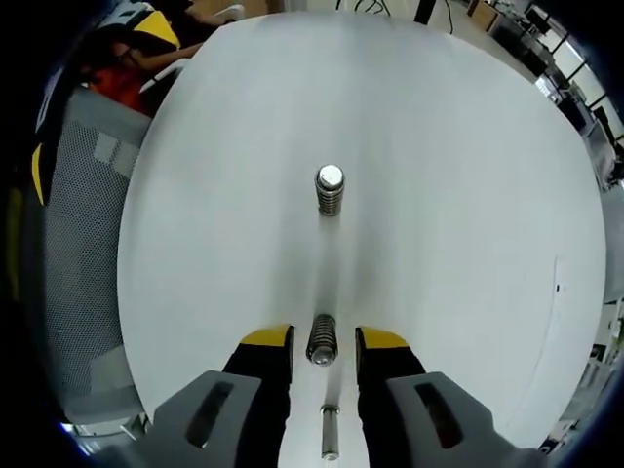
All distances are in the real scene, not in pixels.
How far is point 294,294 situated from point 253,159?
116 millimetres

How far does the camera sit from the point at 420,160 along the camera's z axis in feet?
0.514

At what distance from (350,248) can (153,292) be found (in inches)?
7.55

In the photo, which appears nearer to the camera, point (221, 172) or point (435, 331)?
point (435, 331)

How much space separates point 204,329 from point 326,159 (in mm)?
176

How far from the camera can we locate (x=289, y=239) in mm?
152

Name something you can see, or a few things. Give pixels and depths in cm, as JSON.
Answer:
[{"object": "spring", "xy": [323, 338], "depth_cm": 10.0}, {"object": "sprung pin", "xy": [329, 188], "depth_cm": 10.0}]

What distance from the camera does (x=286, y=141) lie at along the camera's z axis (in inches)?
6.37

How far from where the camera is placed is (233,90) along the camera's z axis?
0.174 m

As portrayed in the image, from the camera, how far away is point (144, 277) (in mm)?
151

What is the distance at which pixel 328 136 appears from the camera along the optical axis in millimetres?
161

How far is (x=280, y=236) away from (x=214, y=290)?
7.1 cm

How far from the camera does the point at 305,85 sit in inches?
6.71

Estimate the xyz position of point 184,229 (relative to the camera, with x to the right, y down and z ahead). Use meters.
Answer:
(-0.121, -0.008, 0.156)

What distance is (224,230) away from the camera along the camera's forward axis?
6.07 inches

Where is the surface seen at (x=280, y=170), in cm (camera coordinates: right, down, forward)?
(-3.3, -5.5, 15.9)
